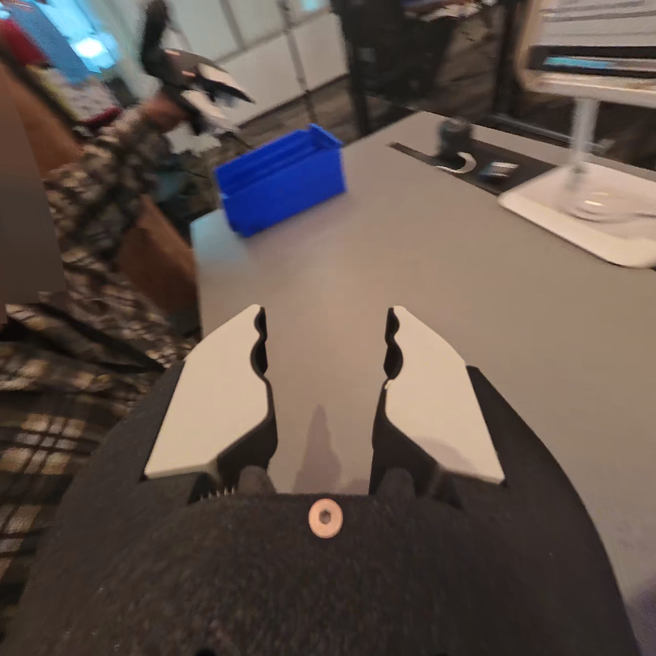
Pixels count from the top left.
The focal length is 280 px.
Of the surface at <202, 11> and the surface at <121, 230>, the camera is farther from the surface at <202, 11>.
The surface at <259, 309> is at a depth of 119 millimeters.
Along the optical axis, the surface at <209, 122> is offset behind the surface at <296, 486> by 204 millimeters.
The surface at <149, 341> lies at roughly 439 millimeters from the camera.
